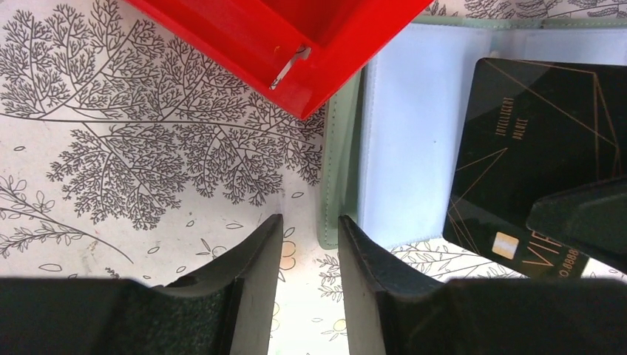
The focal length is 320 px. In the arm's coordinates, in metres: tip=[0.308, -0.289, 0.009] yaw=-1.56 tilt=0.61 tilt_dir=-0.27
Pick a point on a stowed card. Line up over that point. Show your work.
Stowed card: pixel (545, 134)
Going straight down, the gripper lands at: (308, 217)
Error right in the picture ~ 0.081 m
Error up in the picture ~ 0.044 m
Picture right, in the arm's axes = (cos(yaw), sin(yaw)) = (cos(-1.56), sin(-1.56)) = (0.011, -1.000)
Picture up, in the arm's axes = (-sin(yaw), cos(yaw)) = (1.000, 0.011)
Move = error right * picture right + error up * picture up = 0.081 * (0.011, -1.000) + 0.044 * (1.000, 0.011) = (0.045, -0.081) m
New position = tip + move = (0.308, -0.289) + (0.045, -0.081) = (0.353, -0.370) m
Distance to move = sqrt(0.045**2 + (-0.081)**2) = 0.093 m
Lined up before the move (within 0.02 m)? 0.093 >= 0.02, so no
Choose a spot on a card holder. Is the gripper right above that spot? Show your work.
Card holder: pixel (414, 114)
Going straight down, the gripper lands at: (308, 217)
Error right in the picture ~ 0.045 m
Error up in the picture ~ 0.050 m
Picture right, in the arm's axes = (cos(yaw), sin(yaw)) = (cos(-1.56), sin(-1.56)) = (0.011, -1.000)
Picture up, in the arm's axes = (-sin(yaw), cos(yaw)) = (1.000, 0.011)
Move = error right * picture right + error up * picture up = 0.045 * (0.011, -1.000) + 0.050 * (1.000, 0.011) = (0.050, -0.044) m
New position = tip + move = (0.308, -0.289) + (0.050, -0.044) = (0.358, -0.333) m
Distance to move = sqrt(0.050**2 + (-0.044)**2) = 0.067 m
Lined up (within 0.02 m)? 0.067 >= 0.02, so no
